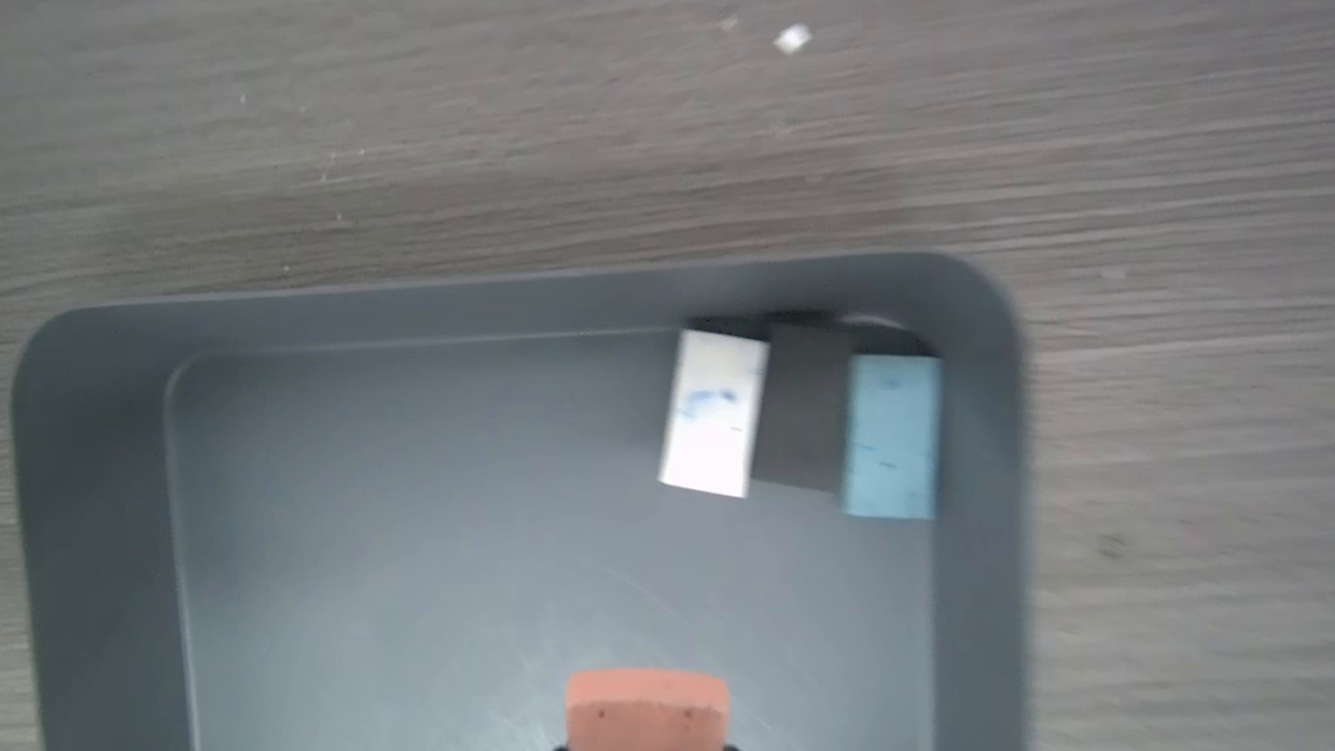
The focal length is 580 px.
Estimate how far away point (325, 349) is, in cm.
19.5
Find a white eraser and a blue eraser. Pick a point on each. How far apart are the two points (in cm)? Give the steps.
White eraser: at (710, 414), depth ≈ 17.3 cm
Blue eraser: at (892, 437), depth ≈ 17.1 cm
Difference in the image plane ≈ 5.4 cm
Depth difference = 17.3 - 17.1 = 0.2 cm
Straight-line distance = sqrt(difference in the image plane^2 + depth difference^2) = sqrt(5.4^2 + 0.2^2) = 5.4 cm
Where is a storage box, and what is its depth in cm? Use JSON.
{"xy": [101, 550], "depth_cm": 18.0}
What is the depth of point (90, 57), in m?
0.199
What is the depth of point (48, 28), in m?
0.199
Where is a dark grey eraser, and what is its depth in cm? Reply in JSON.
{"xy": [804, 409], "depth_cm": 17.1}
